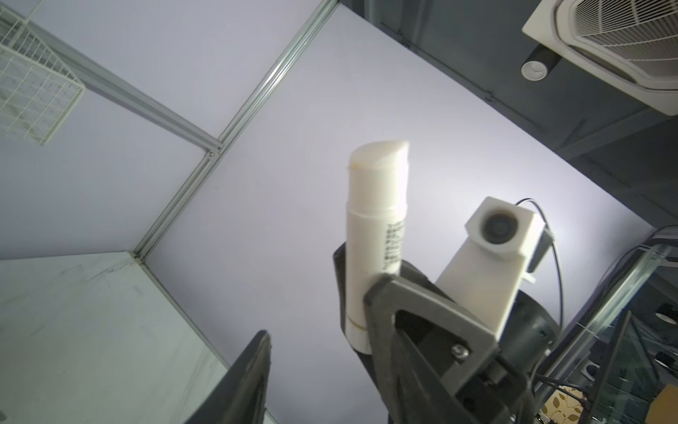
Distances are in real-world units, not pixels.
- point [231, 76] to point [333, 108] straight line: 0.29 m.
- farther from viewpoint point [434, 202] vs point [149, 246]: Point [149, 246].
- point [333, 108] depth value: 0.71 m.
